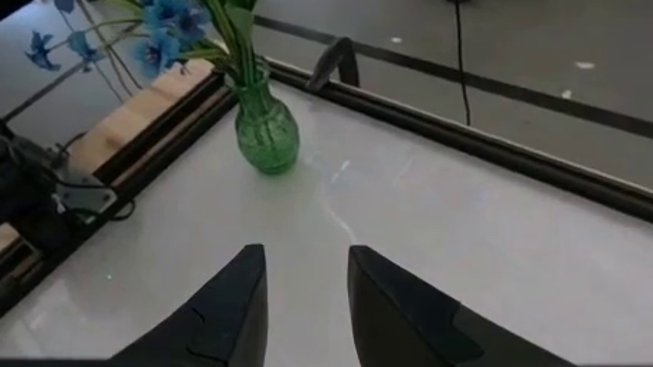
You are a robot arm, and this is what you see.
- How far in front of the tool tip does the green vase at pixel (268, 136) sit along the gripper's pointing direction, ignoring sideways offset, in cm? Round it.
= 42
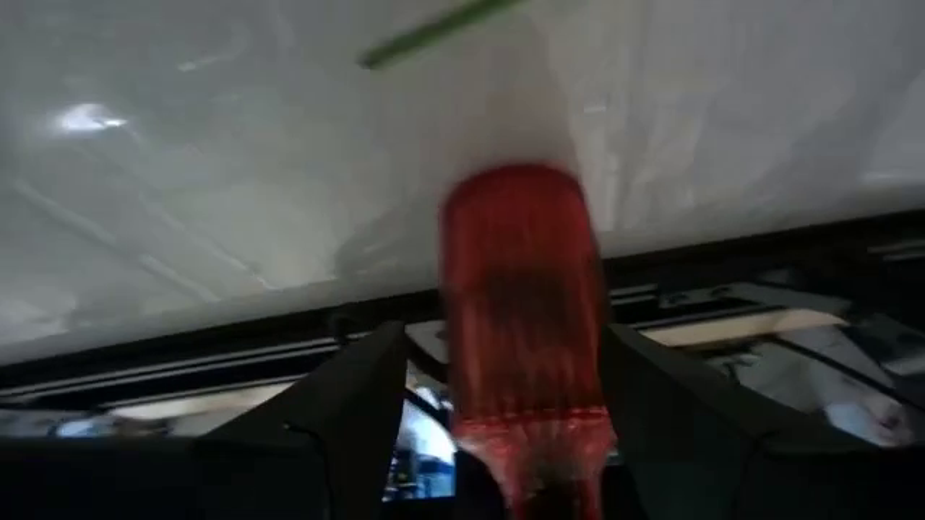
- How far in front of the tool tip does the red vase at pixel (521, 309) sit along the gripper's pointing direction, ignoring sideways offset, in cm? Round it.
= 4
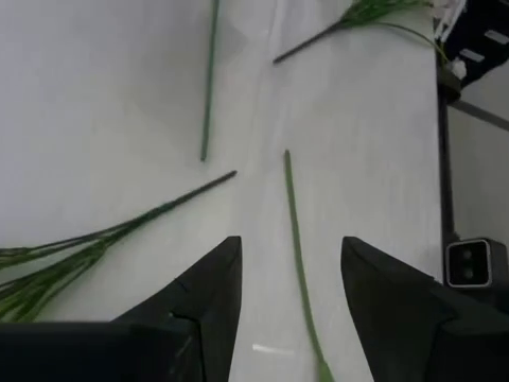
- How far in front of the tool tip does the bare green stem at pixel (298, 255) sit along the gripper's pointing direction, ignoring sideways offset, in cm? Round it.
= 16
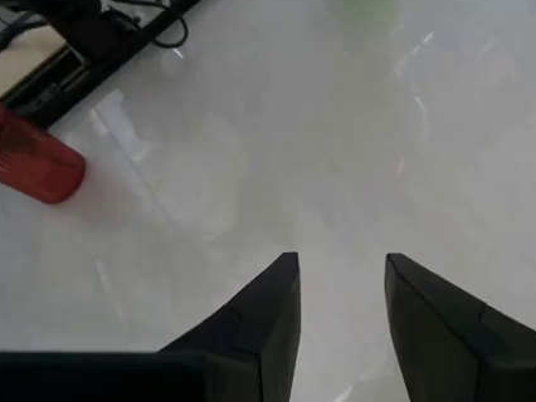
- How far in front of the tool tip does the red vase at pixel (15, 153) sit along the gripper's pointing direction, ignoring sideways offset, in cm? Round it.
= 24
